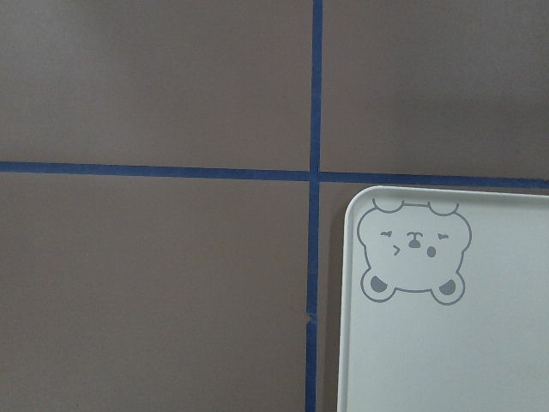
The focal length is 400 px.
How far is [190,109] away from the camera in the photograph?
0.390m

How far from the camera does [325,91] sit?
1.305ft

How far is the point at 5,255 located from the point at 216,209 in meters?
0.201

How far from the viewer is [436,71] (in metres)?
0.404

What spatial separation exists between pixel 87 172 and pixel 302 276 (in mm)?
229

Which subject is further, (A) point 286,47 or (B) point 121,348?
(A) point 286,47

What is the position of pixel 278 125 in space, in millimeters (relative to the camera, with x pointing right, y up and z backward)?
(3, 81, -393)

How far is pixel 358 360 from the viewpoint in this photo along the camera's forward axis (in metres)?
0.377

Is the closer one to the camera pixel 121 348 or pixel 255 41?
pixel 121 348

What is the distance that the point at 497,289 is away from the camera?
38.6cm

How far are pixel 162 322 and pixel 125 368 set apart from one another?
0.053 meters

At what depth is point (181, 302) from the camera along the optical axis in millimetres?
376

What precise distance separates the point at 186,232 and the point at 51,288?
136 mm

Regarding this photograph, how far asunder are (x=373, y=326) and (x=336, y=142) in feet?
0.596

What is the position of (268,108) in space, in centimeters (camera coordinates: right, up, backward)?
(-0.7, 9.8, -39.4)

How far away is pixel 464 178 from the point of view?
39.7 cm

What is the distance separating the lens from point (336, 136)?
39.5 centimetres

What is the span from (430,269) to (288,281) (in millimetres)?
137

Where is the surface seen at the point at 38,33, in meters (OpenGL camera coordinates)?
(-0.232, 0.171, -0.390)

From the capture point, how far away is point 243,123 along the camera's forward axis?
392 millimetres
